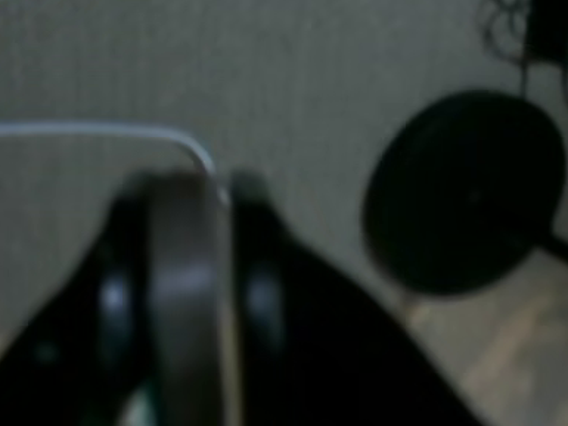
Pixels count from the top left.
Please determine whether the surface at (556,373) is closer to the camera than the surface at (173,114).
No

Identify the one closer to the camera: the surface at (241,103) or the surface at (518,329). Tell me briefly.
The surface at (241,103) is closest.

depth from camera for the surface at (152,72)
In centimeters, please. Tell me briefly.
The camera is 34.9 cm from the surface at (152,72).

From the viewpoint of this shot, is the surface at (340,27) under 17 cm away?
No

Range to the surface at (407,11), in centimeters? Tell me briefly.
39.4 cm or so.

